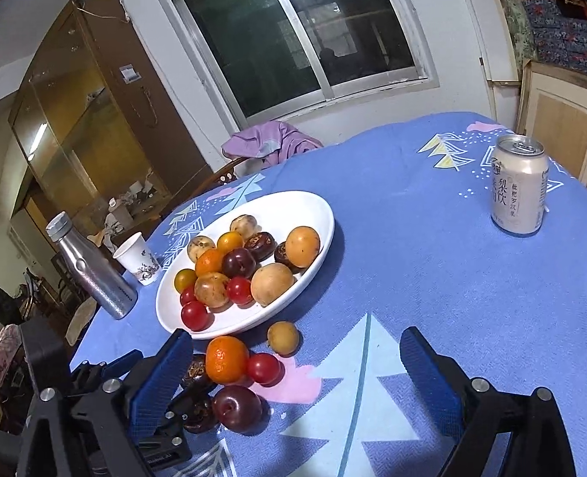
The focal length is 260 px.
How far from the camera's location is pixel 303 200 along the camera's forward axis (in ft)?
1.181

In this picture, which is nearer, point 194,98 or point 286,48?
point 286,48

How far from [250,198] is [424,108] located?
3.659 ft

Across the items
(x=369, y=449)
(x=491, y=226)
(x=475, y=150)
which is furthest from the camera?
(x=475, y=150)

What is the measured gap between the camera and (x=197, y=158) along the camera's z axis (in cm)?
142.5

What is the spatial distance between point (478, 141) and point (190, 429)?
1.814ft

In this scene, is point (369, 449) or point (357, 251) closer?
point (369, 449)

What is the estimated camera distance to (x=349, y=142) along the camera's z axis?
0.548m

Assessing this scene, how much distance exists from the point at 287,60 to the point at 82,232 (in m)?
1.798

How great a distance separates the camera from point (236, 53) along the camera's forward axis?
122.0 cm

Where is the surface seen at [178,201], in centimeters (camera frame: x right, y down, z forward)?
(-56.4, -18.9, 120.2)

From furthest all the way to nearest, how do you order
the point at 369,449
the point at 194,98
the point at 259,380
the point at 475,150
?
the point at 194,98
the point at 475,150
the point at 259,380
the point at 369,449

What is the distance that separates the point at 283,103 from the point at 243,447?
1.527 metres

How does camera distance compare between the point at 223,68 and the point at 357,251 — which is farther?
the point at 223,68

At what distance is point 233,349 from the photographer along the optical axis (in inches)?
7.79

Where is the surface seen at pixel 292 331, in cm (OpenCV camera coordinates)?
(-0.1, 7.8, 21.2)

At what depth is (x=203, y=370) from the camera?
213mm

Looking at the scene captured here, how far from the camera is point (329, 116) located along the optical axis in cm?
125.5

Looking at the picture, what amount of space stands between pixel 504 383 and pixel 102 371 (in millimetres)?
345

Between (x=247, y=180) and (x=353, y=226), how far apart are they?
14.62 inches

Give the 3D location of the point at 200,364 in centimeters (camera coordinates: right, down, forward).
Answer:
(-8.9, 11.8, 21.8)

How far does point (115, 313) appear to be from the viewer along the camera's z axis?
383mm

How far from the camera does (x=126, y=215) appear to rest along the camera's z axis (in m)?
1.236
